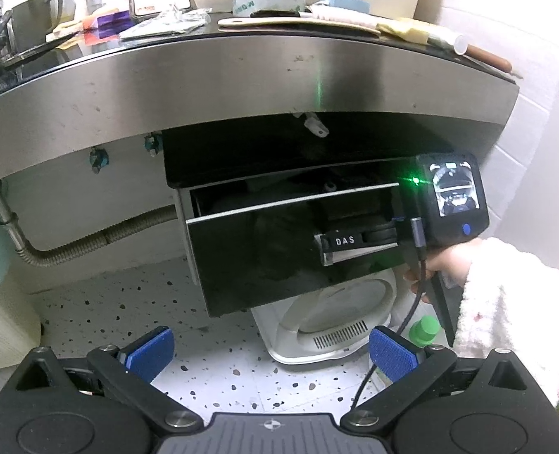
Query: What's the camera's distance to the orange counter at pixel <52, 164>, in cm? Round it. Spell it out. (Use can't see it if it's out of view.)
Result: can't see it
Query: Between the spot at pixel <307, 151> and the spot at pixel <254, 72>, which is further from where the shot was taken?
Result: the spot at pixel <307, 151>
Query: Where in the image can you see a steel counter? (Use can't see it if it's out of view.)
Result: <232, 89>
